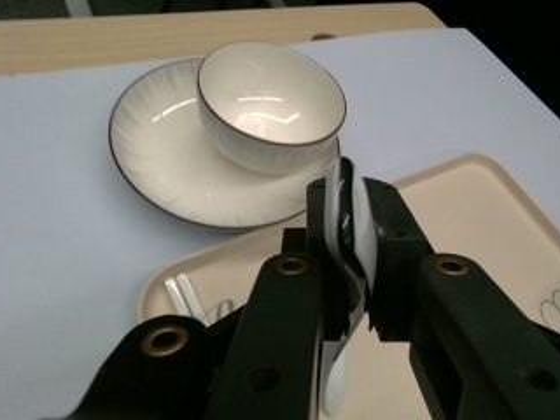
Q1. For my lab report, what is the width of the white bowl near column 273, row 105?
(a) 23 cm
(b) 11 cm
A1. b

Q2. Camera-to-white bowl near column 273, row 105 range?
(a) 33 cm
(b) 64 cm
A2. a

